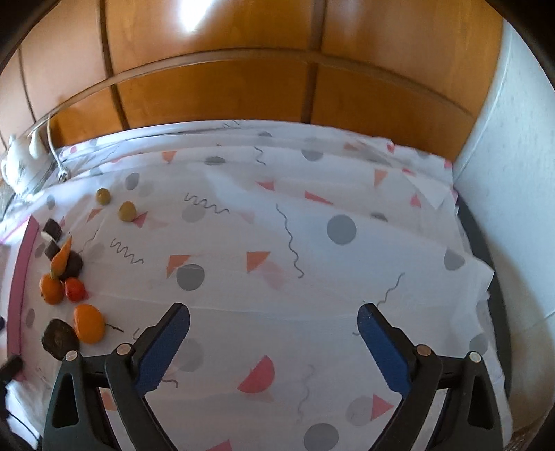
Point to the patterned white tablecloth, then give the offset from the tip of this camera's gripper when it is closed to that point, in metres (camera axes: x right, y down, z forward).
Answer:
(312, 243), offset (0.041, -0.035, 0.095)

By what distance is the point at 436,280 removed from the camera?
0.178 metres

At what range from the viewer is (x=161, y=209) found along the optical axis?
0.826 ft

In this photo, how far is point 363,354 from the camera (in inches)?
6.48

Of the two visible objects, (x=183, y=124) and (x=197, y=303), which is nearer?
(x=197, y=303)

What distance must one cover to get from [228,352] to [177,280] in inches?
3.49

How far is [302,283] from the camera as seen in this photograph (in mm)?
203

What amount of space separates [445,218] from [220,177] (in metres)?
0.353

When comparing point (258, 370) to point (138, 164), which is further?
point (138, 164)

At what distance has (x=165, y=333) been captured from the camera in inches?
3.15

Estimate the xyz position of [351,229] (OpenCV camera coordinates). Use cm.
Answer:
(7.9, -1.3, 20.5)

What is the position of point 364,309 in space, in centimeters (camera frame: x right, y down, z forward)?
(4.7, 3.5, 9.9)

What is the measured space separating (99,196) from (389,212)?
0.423 meters

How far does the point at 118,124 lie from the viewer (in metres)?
0.324

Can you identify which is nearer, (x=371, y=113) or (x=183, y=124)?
(x=371, y=113)

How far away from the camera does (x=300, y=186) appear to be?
26.9 cm

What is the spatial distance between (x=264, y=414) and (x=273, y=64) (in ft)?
1.462

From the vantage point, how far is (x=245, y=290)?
198 mm
